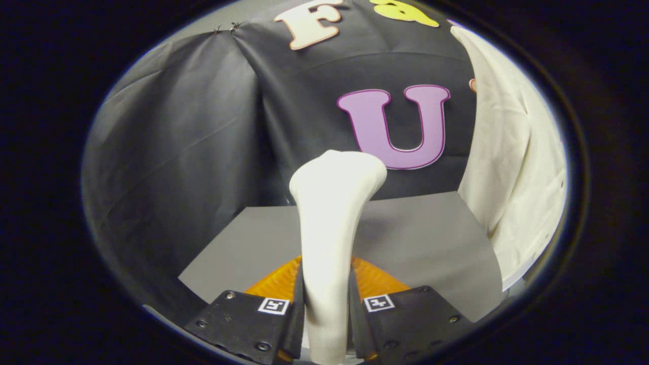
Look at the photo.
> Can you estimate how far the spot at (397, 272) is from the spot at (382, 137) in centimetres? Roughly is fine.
42 centimeters
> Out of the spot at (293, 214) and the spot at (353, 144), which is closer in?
the spot at (293, 214)
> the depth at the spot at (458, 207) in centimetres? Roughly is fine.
24 centimeters
